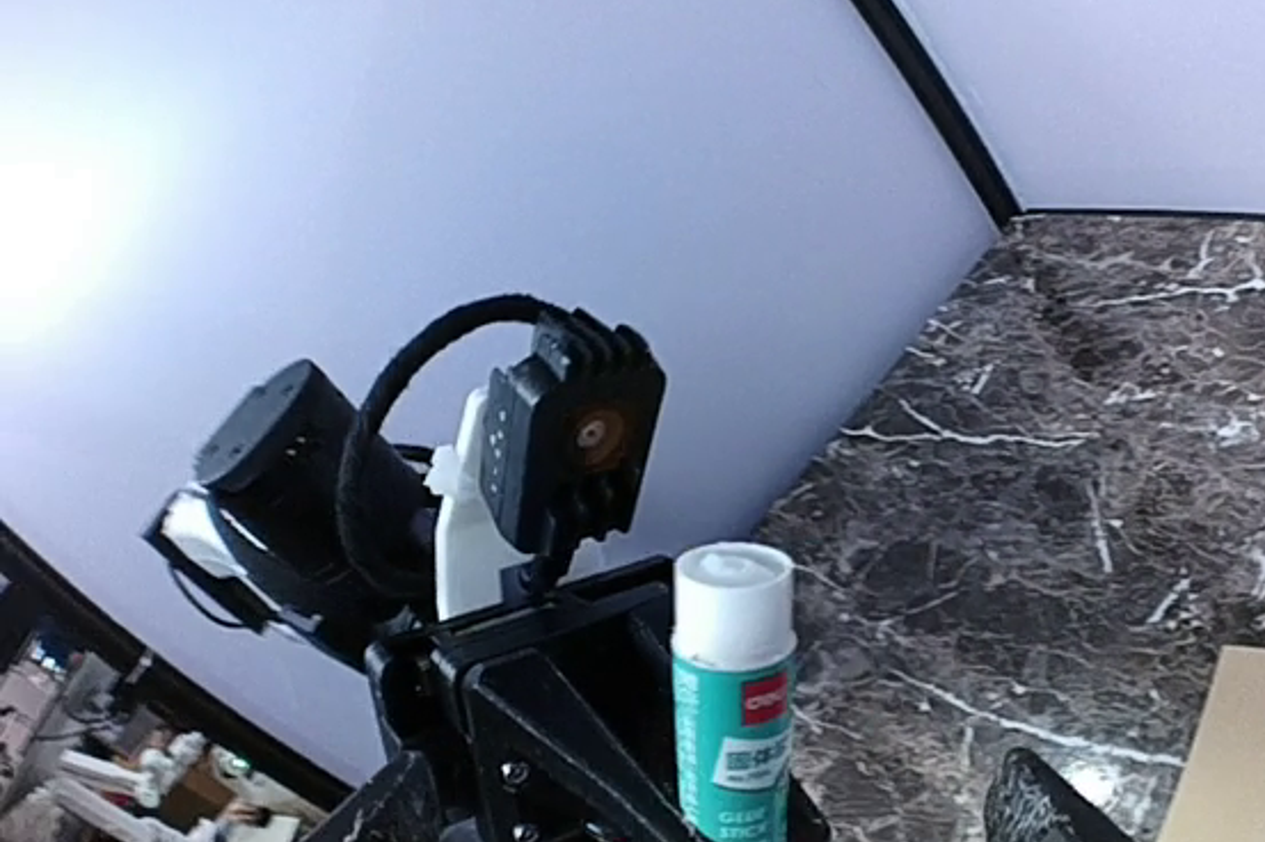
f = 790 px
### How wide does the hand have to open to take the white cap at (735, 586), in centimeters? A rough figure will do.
Approximately 2 cm.

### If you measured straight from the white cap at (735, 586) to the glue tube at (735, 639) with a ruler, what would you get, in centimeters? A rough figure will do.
I get 1 cm.

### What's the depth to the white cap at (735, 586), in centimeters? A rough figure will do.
Roughly 13 cm.

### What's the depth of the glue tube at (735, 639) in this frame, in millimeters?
That's 130 mm.

